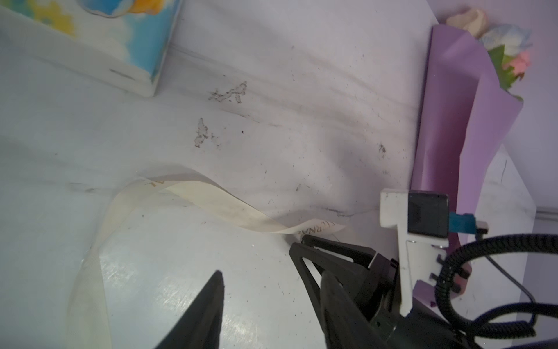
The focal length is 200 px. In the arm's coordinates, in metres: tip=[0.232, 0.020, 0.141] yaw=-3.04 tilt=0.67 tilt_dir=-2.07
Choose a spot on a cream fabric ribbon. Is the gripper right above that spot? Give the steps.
Cream fabric ribbon: pixel (88, 330)
Going straight down, the gripper lands at: (222, 232)
Gap right in the image: about -0.108 m
Gap up in the image: about -0.066 m
Image right, in the arm's axes = (cos(yaw), sin(yaw)) = (cos(-3.04), sin(-3.04)) = (-0.995, -0.101)
Image up, in the arm's axes = (-sin(yaw), cos(yaw)) = (0.101, -0.995)
Move = gap right * image right + gap up * image up = -0.108 * (-0.995, -0.101) + (-0.066) * (0.101, -0.995) = (0.101, 0.077) m
Goal = tip + move = (0.232, 0.020) + (0.101, 0.077) = (0.333, 0.097) m
Length of the move = sqrt(0.101^2 + 0.077^2) = 0.127 m
Lined up (within 0.02 m)? 0.127 >= 0.02, so no
